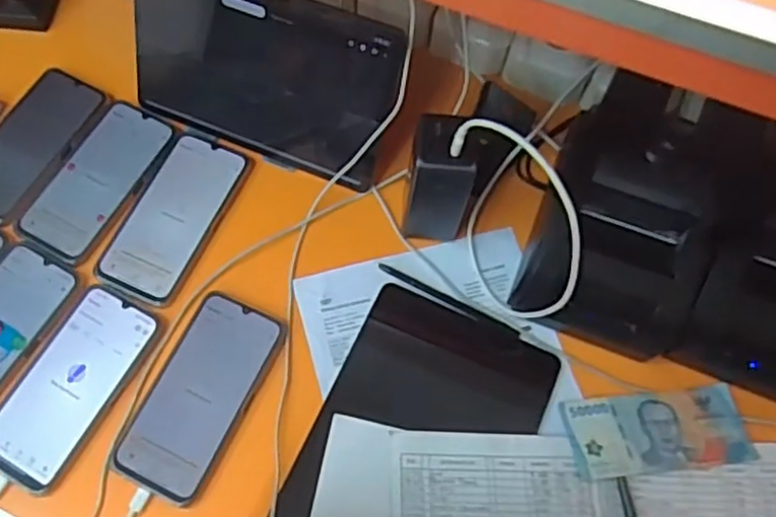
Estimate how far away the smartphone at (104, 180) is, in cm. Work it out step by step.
Edges: (143, 114), (44, 244)
Physical span across the line of sight ≈ 15.8 cm
Apparent span = √((143 - 44)² + (244 - 114)²) = 163 px
Focal length ≈ 690 px
Depth = focal length × physical span / apparent span = 690 × 15.8 / 163 = 66.9 cm
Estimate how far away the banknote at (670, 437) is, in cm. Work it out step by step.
Edges: (569, 441), (741, 421)
Physical span across the line of sight ≈ 14.0 cm
Apparent span = √((741 - 569)² + (441 - 421)²) = 173 px
Depth = focal length × physical span / apparent span = 690 × 14.0 / 173 = 55.8 cm
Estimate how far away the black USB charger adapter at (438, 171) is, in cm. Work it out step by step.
Edges: (450, 115), (433, 240)
Physical span across the line of sight ≈ 10.7 cm
Apparent span = √((450 - 433)² + (240 - 115)²) = 126 px
Depth = focal length × physical span / apparent span = 690 × 10.7 / 126 = 58.6 cm
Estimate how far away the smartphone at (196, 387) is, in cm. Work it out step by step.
Edges: (248, 306), (147, 487)
Physical span across the line of sight ≈ 17.4 cm
Apparent span = √((248 - 147)² + (487 - 306)²) = 207 px
Depth = focal length × physical span / apparent span = 690 × 17.4 / 207 = 58.0 cm
